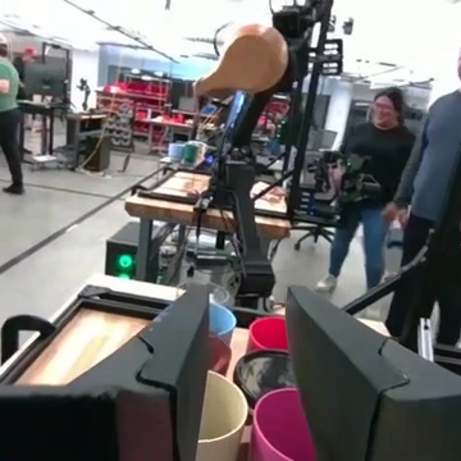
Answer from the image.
Relative to my fingertips, how far to the side is the blue cup near (220,315)? Use mm. Return JSON. Count left as positive.

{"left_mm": 6}

What's the along-axis gap between the gripper tips and the blue cup near (220,315)? Use mm. Return JSON.

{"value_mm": 319}

